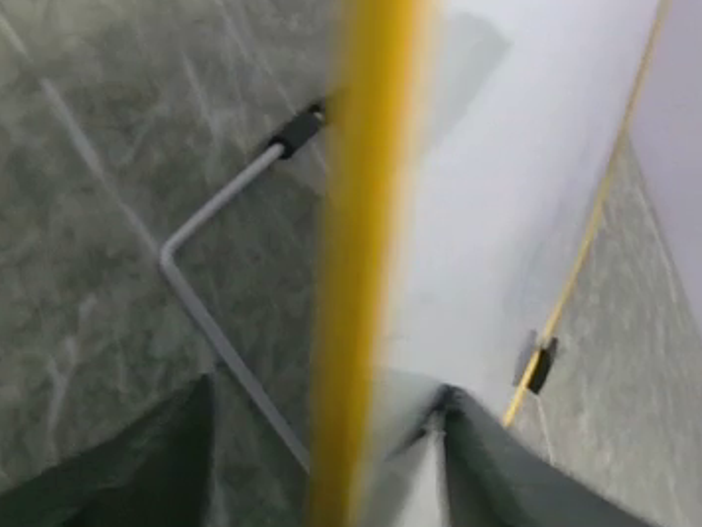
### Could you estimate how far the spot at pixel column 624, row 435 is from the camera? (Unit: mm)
roughly 554 mm

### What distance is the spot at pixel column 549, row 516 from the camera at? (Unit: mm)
roughly 83 mm

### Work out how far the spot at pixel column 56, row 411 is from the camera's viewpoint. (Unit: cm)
roughly 21 cm

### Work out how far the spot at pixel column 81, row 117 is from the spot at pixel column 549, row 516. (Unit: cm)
roughly 20 cm

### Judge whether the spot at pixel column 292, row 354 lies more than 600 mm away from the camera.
nope

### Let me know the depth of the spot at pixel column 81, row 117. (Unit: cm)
roughly 24 cm

